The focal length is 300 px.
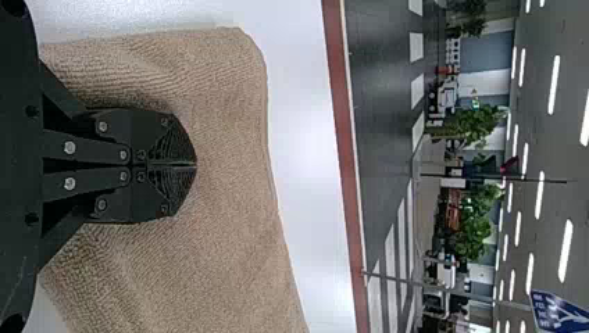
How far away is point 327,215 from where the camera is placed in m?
0.430

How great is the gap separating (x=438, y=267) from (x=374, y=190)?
4764 millimetres

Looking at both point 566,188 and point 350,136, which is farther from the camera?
point 566,188

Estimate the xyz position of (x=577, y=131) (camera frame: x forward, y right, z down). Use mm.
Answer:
(5257, 4984, -603)

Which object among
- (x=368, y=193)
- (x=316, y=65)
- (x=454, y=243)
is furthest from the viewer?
(x=454, y=243)

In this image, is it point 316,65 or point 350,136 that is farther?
point 350,136

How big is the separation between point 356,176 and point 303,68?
2.975m

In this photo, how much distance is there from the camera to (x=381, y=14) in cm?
391.5

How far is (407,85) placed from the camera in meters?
5.704

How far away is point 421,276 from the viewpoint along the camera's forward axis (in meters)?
7.605

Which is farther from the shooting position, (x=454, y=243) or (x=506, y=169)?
(x=454, y=243)

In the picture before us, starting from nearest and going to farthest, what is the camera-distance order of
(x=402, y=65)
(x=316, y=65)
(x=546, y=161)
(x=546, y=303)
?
1. (x=316, y=65)
2. (x=546, y=303)
3. (x=402, y=65)
4. (x=546, y=161)

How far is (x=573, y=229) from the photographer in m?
5.154

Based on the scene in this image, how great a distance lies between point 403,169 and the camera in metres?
5.483

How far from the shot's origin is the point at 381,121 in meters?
4.029

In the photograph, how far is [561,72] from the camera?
618.0 centimetres

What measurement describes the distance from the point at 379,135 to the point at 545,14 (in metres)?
7.166

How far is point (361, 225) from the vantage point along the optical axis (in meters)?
3.458

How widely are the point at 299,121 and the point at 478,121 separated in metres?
9.358

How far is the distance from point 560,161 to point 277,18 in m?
7.866

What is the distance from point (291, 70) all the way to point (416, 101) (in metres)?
6.851

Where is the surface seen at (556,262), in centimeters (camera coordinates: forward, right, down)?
(584.0, 513.0, 192.0)

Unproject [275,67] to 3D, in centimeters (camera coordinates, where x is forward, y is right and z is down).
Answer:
(30.4, -1.9, -9.9)
